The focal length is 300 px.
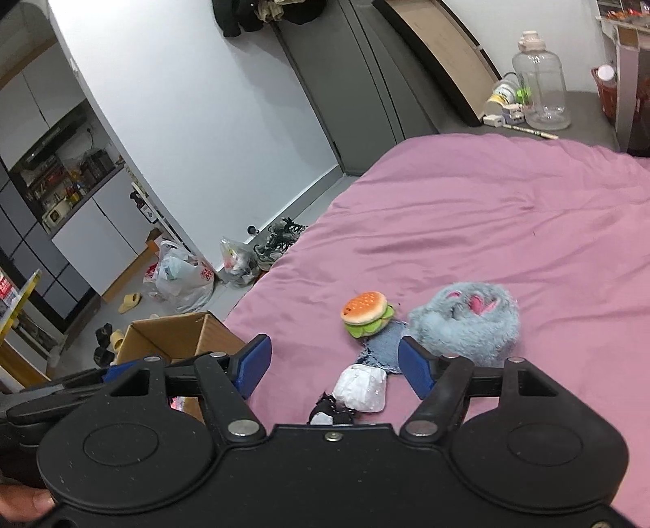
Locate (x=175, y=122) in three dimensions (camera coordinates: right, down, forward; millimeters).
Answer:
(-662, -616, 1045)

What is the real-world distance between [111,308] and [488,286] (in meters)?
2.456

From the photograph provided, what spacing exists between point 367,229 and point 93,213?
230.5 centimetres

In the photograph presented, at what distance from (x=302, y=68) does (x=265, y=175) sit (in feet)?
1.965

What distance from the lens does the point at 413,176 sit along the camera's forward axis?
19.12 inches

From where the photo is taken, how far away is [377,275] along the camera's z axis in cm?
37.2

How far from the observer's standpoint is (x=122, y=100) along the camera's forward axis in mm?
853

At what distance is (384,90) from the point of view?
1.122 meters

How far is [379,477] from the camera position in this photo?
4.3cm

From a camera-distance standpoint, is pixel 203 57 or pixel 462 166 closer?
pixel 462 166

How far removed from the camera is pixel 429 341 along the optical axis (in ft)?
0.726

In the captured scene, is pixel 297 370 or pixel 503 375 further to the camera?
pixel 297 370

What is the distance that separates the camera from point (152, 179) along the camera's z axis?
1.055m

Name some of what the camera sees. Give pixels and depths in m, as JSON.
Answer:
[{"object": "grey fluffy toy", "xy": [467, 325], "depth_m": 0.209}, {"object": "pink bed", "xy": [508, 228], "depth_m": 0.325}, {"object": "denim scrap", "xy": [384, 349], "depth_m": 0.279}, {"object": "plush burger", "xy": [367, 314], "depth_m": 0.289}]

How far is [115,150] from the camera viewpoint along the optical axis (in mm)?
1857

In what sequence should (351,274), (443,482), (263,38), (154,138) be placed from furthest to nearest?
1. (263,38)
2. (154,138)
3. (351,274)
4. (443,482)

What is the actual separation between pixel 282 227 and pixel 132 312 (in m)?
1.217

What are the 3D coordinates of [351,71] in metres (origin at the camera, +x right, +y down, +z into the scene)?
(0.083, -0.874, 1.141)
